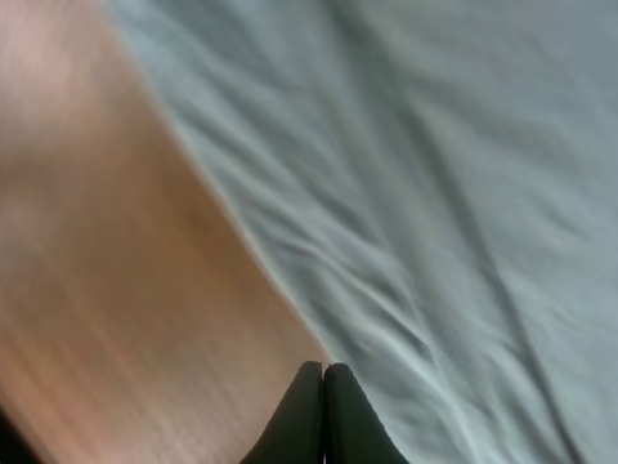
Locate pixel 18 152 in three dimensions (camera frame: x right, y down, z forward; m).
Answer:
(-0.198, -0.054, 0.290)

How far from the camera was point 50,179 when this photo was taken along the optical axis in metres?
0.29

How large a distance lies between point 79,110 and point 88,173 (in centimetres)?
4.0

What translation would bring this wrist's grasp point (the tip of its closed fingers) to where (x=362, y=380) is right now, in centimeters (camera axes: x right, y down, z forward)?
(2.9, 5.5, 15.6)

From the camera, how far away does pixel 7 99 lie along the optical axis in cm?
28.2

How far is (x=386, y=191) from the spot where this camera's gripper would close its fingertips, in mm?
142

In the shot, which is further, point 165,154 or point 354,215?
point 165,154

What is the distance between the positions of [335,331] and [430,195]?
3.84 inches

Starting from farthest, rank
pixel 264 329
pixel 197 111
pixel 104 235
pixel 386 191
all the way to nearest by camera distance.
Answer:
pixel 104 235 > pixel 264 329 > pixel 197 111 > pixel 386 191

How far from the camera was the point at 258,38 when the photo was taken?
221mm

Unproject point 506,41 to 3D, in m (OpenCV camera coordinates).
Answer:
(0.091, -0.087, 0.187)

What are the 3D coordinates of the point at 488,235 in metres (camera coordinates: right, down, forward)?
(0.091, 0.002, 0.209)

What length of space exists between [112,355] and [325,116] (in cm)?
23.1

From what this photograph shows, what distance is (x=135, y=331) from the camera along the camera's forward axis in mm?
296

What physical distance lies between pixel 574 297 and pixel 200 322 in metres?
0.22

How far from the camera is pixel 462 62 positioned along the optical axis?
0.640 ft

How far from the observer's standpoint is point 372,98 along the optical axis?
21.1 cm

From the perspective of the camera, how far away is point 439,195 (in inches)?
8.34

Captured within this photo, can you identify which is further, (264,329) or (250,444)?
(250,444)

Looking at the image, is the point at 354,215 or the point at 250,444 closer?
the point at 354,215

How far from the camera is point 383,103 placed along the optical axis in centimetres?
21.1

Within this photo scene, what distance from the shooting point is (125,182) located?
0.27m

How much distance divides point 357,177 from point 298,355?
11.7 cm

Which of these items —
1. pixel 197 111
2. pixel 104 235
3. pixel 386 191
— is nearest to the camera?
pixel 386 191

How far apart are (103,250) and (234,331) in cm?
10.7

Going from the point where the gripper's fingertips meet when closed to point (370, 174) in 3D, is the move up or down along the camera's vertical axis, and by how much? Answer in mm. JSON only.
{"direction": "up", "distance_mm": 65}

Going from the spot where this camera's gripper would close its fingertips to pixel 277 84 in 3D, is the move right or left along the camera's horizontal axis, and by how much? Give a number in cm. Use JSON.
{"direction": "left", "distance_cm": 2.0}
